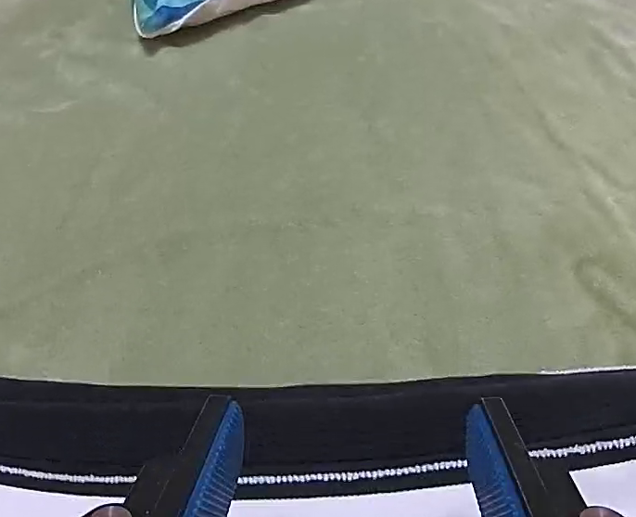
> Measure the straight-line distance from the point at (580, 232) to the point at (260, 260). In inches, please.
6.7 in
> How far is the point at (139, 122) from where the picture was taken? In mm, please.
394 mm
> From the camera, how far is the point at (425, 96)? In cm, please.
38.7 cm
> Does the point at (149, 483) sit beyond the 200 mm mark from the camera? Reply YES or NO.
NO
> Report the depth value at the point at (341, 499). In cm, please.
18.2 cm
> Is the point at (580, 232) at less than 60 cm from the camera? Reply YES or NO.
YES
